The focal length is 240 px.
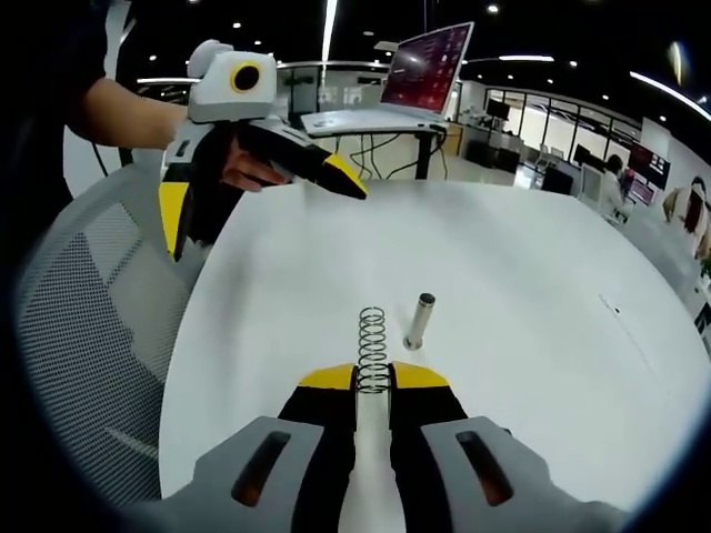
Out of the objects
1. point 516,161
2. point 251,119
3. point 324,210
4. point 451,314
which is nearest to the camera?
point 251,119

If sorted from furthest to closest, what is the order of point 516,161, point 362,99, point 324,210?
point 362,99
point 516,161
point 324,210

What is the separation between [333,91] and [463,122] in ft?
10.311

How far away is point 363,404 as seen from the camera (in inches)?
5.82

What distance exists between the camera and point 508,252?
313mm

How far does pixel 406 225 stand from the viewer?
35.5 centimetres

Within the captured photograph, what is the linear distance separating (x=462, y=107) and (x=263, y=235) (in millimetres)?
6416

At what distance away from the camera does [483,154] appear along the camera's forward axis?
13.978 feet

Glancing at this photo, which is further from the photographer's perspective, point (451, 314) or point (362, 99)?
point (362, 99)

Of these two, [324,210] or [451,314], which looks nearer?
[451,314]

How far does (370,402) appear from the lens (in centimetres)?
14.9

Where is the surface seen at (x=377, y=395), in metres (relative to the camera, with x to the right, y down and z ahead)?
(0.009, 0.099, 0.154)

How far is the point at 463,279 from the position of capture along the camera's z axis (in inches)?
10.29

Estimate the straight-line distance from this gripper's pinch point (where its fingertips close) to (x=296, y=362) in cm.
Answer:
7.8

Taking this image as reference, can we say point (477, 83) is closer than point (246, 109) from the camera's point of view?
No

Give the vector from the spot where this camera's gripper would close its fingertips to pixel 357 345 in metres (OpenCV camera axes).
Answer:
(-0.011, 0.009, 0.064)

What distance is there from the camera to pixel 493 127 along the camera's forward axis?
400.8 cm

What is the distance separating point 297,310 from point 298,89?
6.062m

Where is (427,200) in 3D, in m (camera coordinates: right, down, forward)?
(0.122, -0.122, 0.445)

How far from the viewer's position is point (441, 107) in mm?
350

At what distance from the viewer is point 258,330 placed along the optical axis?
0.193 metres

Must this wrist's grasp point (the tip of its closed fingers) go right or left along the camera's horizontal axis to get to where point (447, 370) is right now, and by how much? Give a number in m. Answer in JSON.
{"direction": "right", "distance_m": 0.063}

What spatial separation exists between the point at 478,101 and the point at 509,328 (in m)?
6.711

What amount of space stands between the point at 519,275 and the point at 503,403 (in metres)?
0.187

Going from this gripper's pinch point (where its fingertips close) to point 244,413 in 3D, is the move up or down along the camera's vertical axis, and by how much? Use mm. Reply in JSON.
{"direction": "down", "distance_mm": 50}

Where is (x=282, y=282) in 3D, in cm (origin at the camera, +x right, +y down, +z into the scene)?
(-9.0, 2.2, 24.5)

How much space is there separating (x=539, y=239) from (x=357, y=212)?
0.347 meters
